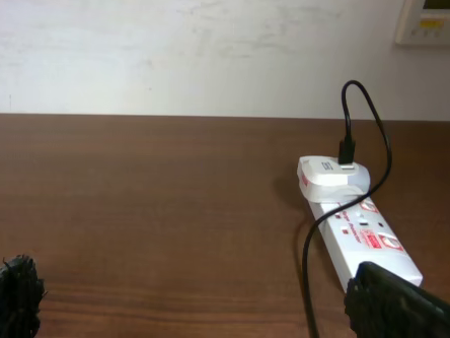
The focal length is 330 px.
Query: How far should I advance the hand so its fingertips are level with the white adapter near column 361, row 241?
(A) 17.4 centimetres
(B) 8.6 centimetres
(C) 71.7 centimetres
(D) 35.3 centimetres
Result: A
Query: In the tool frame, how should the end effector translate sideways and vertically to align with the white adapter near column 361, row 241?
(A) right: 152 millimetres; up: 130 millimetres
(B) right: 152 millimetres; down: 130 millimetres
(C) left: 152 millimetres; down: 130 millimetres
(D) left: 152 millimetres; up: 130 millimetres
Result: B
